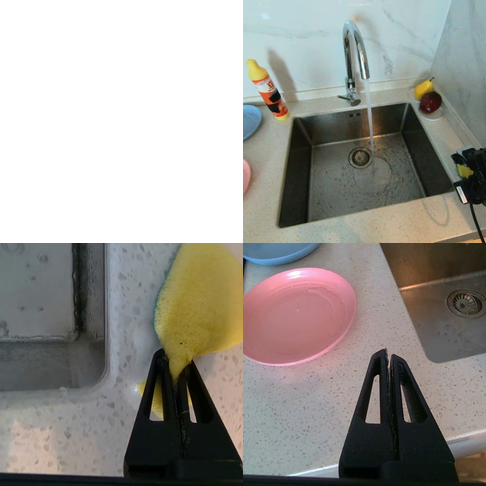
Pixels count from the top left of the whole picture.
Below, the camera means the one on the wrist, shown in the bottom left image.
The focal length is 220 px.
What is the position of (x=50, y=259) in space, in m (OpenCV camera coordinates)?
(-0.089, -0.134, 0.293)

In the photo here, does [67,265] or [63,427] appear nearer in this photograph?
[63,427]

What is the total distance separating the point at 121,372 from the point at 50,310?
0.217 metres

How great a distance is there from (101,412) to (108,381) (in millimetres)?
17

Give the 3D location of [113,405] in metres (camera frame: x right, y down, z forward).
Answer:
(-0.004, 0.023, 0.123)

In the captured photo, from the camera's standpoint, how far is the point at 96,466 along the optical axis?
12.5cm

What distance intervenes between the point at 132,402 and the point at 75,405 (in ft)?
0.100

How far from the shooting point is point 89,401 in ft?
0.405

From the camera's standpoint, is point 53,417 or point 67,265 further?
point 67,265

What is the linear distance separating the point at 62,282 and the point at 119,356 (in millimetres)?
217

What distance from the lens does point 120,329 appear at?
120 millimetres

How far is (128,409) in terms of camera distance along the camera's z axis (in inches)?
4.89

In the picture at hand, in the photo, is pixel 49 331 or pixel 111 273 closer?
pixel 111 273

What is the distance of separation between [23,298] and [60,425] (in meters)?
0.226

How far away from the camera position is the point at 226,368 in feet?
0.439

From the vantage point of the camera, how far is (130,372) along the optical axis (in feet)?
0.402

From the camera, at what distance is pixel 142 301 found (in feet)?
0.392

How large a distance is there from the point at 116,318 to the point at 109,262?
0.094 ft

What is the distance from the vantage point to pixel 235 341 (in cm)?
12.2

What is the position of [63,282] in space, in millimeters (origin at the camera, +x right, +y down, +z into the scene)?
(-74, -107, 298)

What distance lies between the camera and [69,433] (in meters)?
0.122
